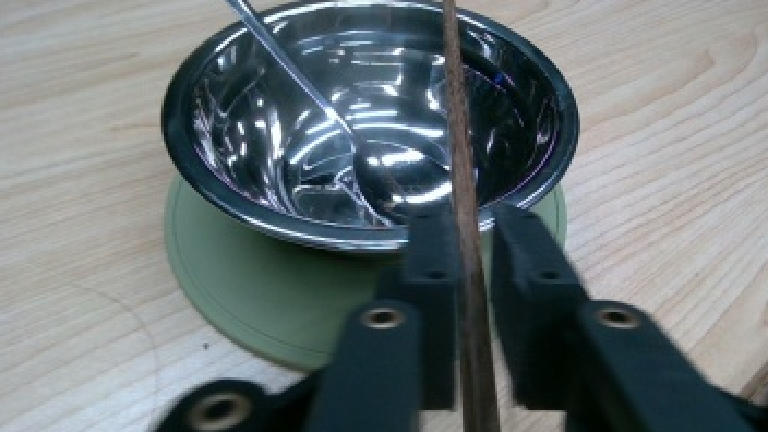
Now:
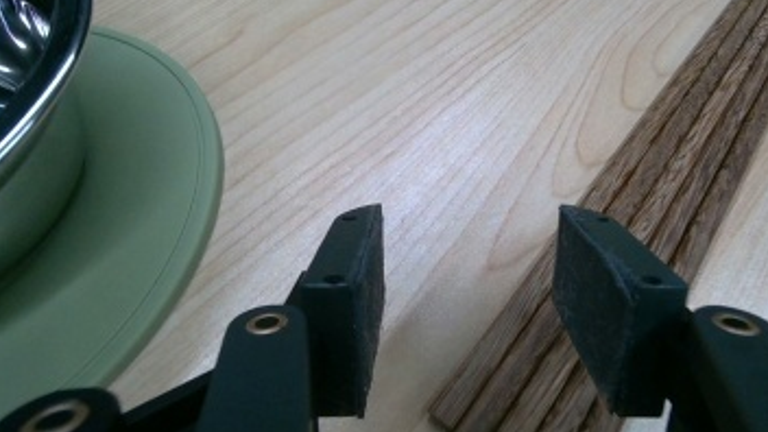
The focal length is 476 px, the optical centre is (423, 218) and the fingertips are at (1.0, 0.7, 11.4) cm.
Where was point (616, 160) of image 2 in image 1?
out of view
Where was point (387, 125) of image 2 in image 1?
[675, 206]
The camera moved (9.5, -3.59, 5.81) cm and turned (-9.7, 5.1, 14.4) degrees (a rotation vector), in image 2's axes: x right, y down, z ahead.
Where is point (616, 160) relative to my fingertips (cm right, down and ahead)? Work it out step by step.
Match in image 1: out of view, so can't triangulate
Depth ≈ 14.3 cm
Right of the camera = (x - centre x) * depth / focal length = (616 - 423) * 14.3 / 476 = 5.8 cm
Down from the camera = (y - centre y) * depth / focal length = (160 - 218) * 14.3 / 476 = -1.7 cm
From the fingertips = (right, down, depth) - fingertips = (5.8, -1.7, 14.3) - (1.0, 0.7, 11.4) = (4.8, -2.4, 2.9) cm
Between the fingers? no
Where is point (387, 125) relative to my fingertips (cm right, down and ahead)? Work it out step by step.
Match in image 1: (675, 206)
Lens distortion: small
Without the rotation = (675, 206) rotated by (9.7, -5.1, -14.4) degrees = (609, 70)
Parallax in x = 609 - 387 = 222 px
Pixels from centre = 609 - 423 = 186 px
Depth = (focal length * move right - pixels from centre * move ahead) / parallax = (476 * 9.5 - 186 * 5.81) / 222 = (4522 - 1080.66) / 222 = 3441.34 / 222 = 15.5 cm
Right of the camera = (x - centre x) * depth / focal length = (387 - 423) * 15.5 / 476 = -1.2 cm
Down from the camera = (y - centre y) * depth / focal length = (125 - 218) * 15.5 / 476 = -3.0 cm
From the fingertips = (right, down, depth) - fingertips = (-1.2, -3.0, 15.5) - (1.0, 0.7, 11.4) = (-2.2, -3.7, 4.1) cm
Between the fingers? no
